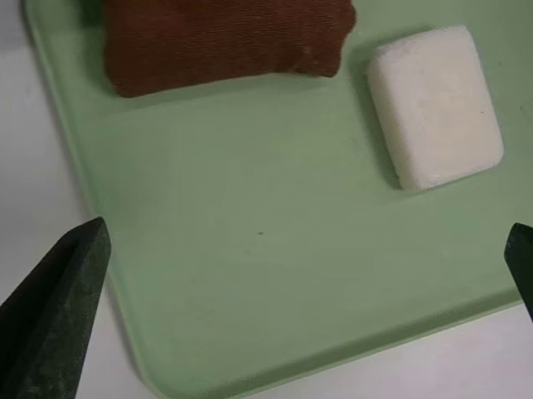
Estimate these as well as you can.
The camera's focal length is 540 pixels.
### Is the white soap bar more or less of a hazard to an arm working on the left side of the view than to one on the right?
less

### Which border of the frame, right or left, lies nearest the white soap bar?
right

